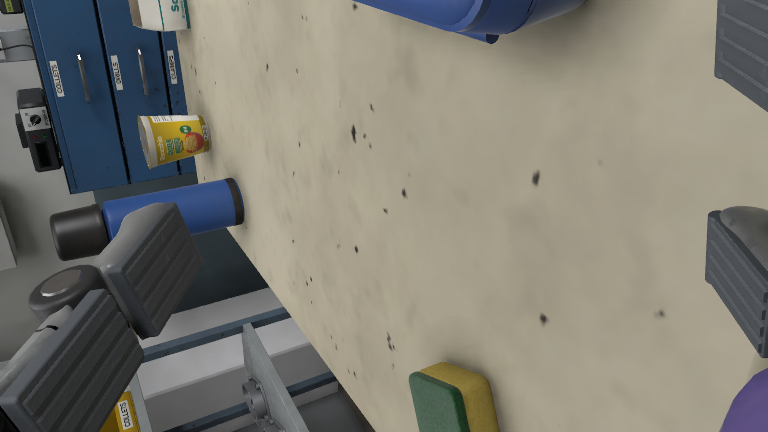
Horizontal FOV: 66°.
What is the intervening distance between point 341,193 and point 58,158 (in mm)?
1791

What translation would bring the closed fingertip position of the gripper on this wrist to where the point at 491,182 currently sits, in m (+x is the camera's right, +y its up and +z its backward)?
(0.054, 0.015, -0.217)

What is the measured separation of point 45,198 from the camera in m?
2.586

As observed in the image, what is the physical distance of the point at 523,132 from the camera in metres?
0.329

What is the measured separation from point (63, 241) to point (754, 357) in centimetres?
82.2

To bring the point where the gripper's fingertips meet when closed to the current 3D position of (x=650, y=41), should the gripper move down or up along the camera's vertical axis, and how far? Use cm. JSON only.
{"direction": "up", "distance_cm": 6.7}

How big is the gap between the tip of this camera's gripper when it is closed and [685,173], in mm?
153

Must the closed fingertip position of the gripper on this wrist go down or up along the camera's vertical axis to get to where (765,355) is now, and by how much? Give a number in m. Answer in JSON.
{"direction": "down", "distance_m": 0.035}

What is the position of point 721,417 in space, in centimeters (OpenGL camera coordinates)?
(14.6, -8.7, -25.7)

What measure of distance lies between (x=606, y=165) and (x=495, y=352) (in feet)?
0.550

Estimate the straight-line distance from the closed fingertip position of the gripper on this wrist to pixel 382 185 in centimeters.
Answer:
34.8

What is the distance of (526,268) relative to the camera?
35.2 centimetres

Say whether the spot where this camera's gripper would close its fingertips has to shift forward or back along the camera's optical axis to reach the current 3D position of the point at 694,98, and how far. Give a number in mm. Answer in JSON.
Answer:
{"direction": "forward", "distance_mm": 90}

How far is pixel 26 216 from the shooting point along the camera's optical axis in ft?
8.472

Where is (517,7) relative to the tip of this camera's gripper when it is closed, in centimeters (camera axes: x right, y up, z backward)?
(4.3, 7.8, -9.4)

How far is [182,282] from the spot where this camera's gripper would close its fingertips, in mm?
66

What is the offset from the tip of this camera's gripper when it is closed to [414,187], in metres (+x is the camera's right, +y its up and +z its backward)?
(0.012, 0.016, -0.301)

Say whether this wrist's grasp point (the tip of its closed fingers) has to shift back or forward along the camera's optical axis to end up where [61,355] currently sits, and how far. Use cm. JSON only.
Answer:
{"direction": "back", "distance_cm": 3.8}

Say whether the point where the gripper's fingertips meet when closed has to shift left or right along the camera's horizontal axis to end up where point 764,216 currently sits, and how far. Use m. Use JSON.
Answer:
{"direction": "right", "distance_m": 0.075}

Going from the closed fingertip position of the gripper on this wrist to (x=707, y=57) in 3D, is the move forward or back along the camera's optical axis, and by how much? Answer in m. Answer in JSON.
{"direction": "forward", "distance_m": 0.082}
